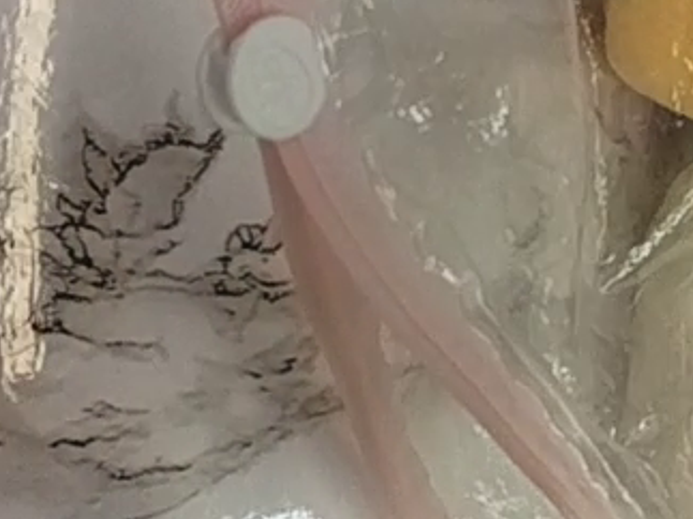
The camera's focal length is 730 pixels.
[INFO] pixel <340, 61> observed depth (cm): 16.7
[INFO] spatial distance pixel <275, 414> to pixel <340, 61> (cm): 8.2
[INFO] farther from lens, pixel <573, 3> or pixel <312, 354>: pixel <573, 3>
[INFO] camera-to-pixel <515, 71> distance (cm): 19.1
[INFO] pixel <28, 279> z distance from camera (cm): 12.8
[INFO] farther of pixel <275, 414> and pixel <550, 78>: pixel <550, 78>
